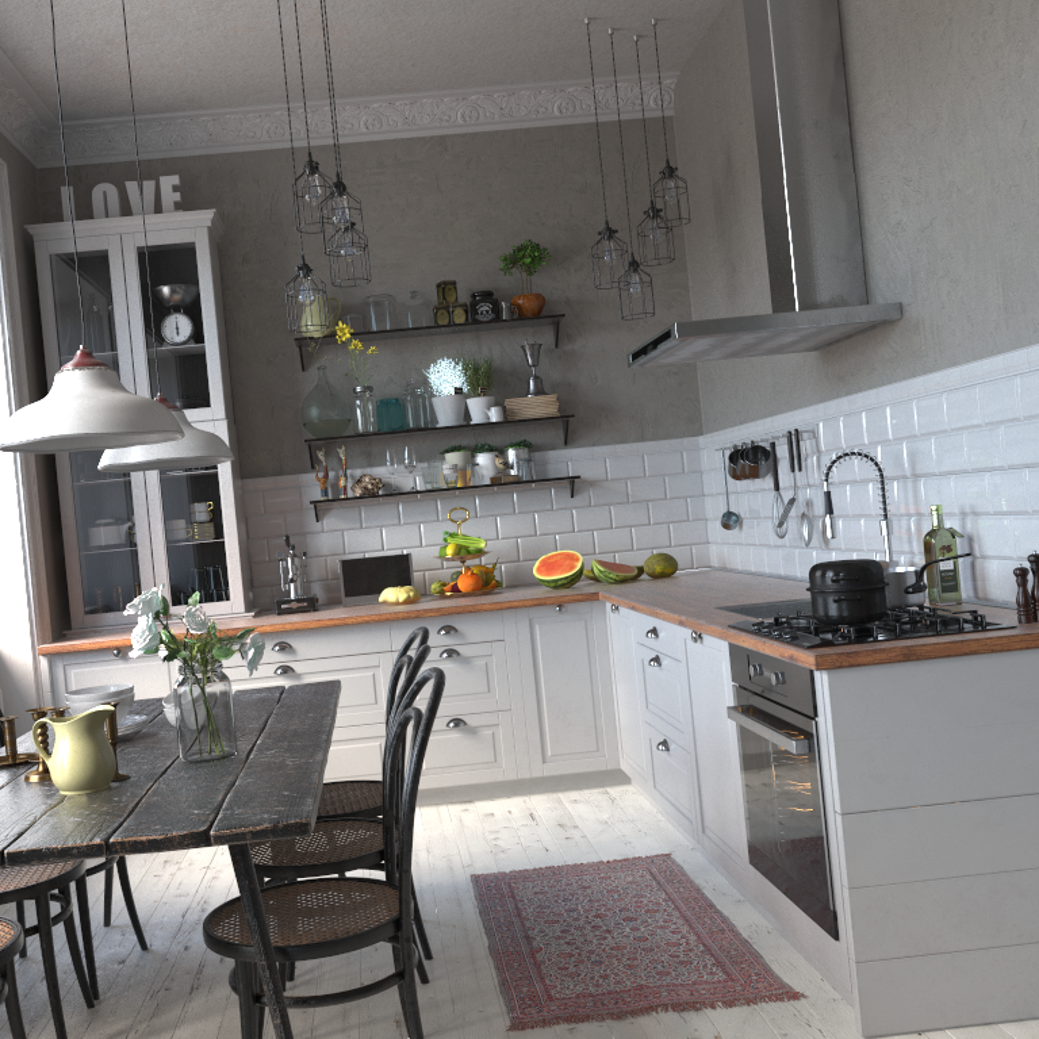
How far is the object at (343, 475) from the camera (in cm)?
586.9
